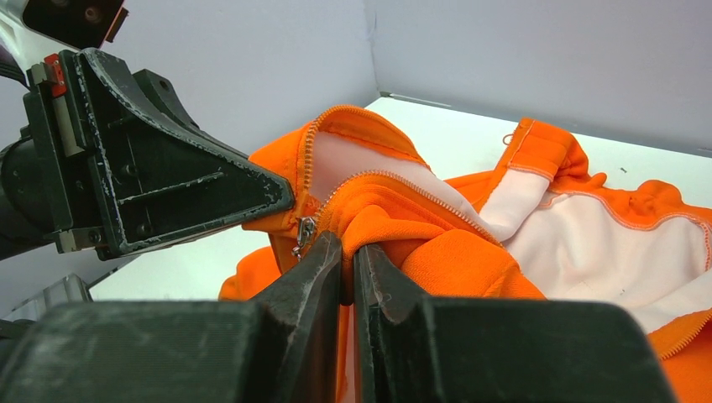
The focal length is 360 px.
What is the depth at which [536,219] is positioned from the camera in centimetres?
41.5

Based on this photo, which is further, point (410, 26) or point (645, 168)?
point (410, 26)

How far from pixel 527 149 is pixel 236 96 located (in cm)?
51.5

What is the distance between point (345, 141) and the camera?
7.47 inches

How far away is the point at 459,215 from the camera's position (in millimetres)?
172

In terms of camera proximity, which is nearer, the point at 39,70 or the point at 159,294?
the point at 39,70

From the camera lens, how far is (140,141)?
17.8 centimetres

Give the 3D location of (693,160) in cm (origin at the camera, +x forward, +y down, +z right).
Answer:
(48.2, -5.3, 45.8)

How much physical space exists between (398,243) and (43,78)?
178 mm

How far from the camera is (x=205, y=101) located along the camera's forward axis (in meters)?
0.651

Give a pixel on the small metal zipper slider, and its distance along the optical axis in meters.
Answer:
(303, 231), 0.160 meters

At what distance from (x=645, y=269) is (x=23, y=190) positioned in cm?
50.1

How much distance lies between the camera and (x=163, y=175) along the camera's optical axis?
0.176 metres

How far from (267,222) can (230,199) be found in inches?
0.82

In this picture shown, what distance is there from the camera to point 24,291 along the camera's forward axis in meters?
0.570

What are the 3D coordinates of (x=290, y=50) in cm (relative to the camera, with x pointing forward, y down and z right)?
(72.6, -30.0, -12.7)

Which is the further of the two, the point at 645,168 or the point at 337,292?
the point at 645,168

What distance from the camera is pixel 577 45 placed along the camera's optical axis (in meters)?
0.534
